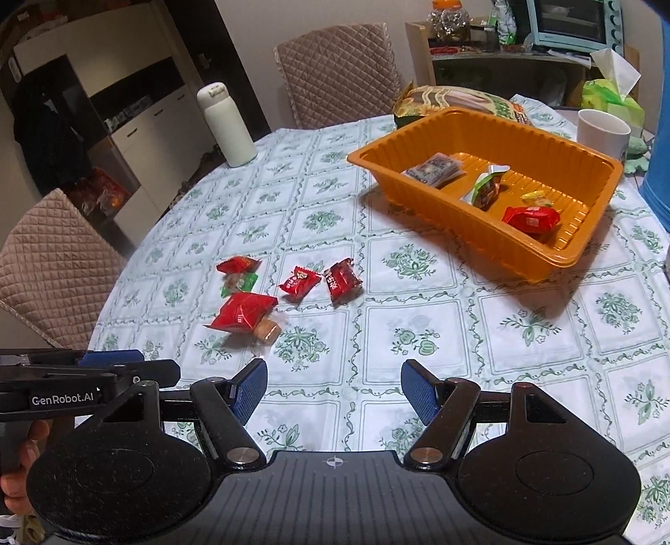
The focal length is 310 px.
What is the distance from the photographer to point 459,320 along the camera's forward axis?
0.25 metres

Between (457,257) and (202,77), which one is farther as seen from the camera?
(202,77)

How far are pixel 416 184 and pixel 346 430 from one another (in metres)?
0.22

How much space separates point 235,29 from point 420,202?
1349mm

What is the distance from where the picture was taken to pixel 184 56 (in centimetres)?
220.8

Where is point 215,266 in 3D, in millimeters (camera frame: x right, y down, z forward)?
(-143, -27, 361)

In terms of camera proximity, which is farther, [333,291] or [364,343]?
[333,291]

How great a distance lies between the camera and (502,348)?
0.722ft

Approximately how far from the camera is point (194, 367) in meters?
0.30

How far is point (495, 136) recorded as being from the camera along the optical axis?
349 millimetres

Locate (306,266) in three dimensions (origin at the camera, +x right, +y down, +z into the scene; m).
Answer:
(-0.030, -0.026, 0.342)

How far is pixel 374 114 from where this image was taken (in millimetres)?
1056

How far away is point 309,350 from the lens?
0.893 ft

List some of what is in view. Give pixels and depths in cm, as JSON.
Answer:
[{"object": "orange tray", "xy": [444, 222], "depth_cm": 31.1}, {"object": "large red pack", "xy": [245, 311], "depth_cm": 27.8}, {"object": "large snack bag", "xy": [457, 101], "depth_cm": 44.9}]

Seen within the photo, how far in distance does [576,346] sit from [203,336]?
0.36m

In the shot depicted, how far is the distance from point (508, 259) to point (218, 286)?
322 mm

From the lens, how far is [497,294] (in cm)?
25.1

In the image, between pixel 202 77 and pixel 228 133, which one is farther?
pixel 202 77
